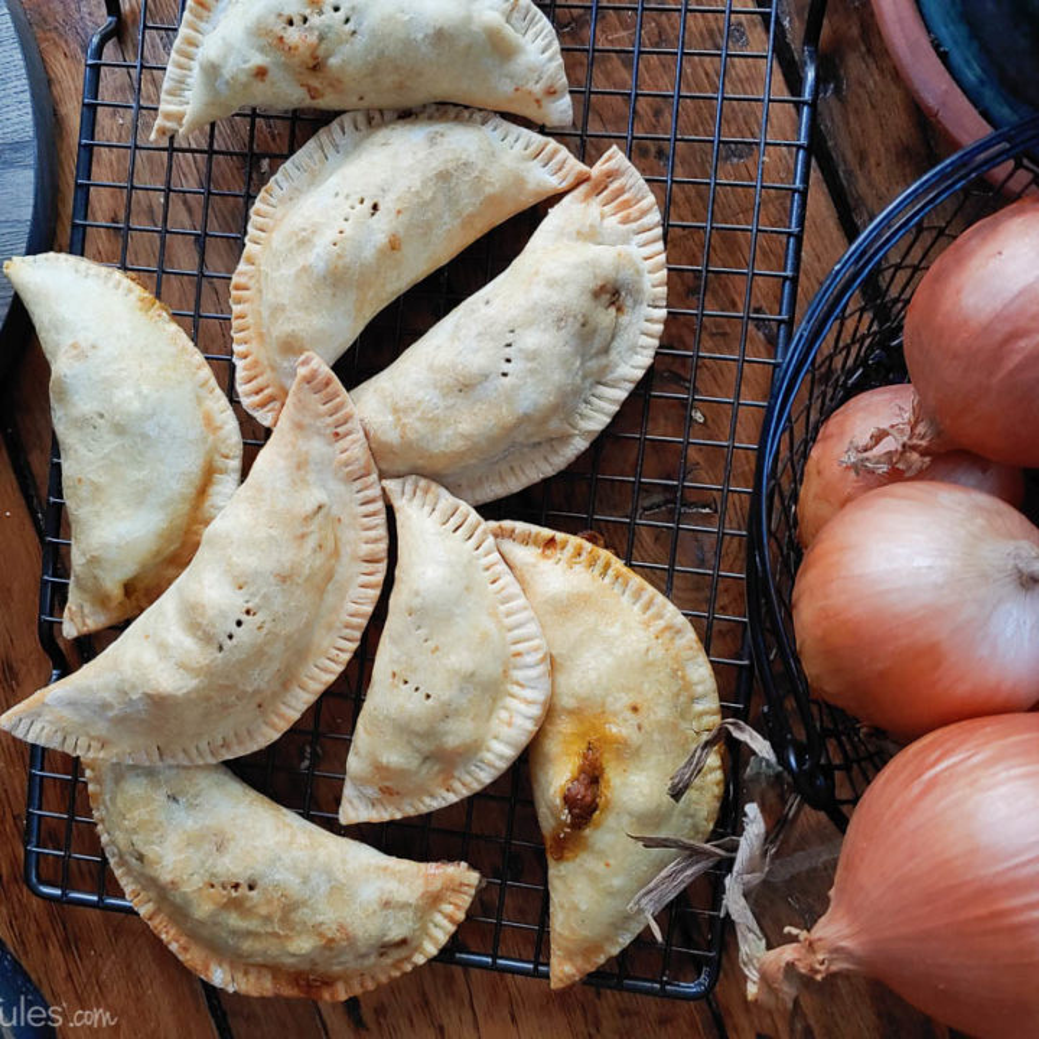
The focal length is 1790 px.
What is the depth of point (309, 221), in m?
0.54
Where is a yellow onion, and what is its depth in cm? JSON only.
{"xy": [922, 606], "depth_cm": 44.8}
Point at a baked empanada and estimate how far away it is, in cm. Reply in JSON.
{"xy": [609, 739], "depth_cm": 52.9}
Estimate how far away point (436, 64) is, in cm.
53.0
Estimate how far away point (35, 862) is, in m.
0.57
